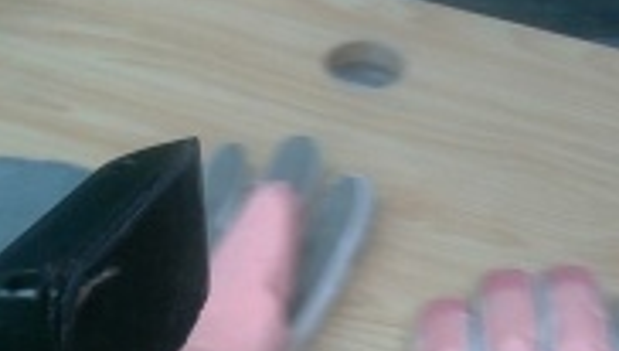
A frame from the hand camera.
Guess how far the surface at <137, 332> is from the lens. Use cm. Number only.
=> 7.9
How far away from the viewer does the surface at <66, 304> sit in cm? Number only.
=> 6.6
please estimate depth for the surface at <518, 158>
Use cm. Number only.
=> 40.7
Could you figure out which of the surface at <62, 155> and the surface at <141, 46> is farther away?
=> surface at <141, 46>
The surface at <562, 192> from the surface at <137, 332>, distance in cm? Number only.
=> 34.6
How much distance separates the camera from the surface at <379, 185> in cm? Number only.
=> 39.2
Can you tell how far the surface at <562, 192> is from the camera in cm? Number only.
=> 38.9
